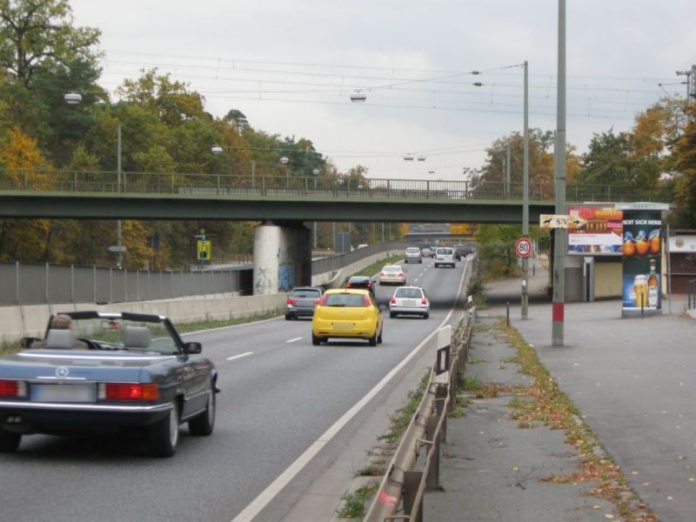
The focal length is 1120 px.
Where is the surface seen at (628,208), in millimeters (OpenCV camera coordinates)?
(10482, -1966, 41906)

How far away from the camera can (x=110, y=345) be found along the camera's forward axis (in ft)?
34.9

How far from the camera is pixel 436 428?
822 centimetres

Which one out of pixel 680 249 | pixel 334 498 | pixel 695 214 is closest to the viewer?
pixel 334 498

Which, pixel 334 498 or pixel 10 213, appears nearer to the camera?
pixel 334 498

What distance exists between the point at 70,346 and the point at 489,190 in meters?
48.3

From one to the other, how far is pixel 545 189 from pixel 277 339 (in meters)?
29.8

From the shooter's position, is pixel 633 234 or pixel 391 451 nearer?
pixel 391 451

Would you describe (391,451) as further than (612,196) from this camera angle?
No

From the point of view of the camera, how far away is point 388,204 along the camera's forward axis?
5750 cm

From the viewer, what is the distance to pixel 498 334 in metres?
33.0

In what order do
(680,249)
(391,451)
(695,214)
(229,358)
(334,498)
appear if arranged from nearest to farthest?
(334,498) < (391,451) < (229,358) < (680,249) < (695,214)

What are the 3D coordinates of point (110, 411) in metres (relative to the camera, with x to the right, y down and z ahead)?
(-1.99, 1.26, 9.40)

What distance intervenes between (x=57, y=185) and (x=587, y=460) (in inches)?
1958

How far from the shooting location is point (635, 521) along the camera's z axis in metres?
7.41

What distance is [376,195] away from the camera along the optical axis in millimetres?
57031

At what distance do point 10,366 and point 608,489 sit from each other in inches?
200

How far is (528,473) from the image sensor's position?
31.2ft

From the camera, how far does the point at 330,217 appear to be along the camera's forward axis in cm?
5897

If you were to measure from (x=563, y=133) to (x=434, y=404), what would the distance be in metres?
16.3

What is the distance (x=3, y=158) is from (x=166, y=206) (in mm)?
20957

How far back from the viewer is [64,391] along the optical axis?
9453mm

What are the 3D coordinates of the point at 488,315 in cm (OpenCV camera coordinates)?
(613, 237, 4894)
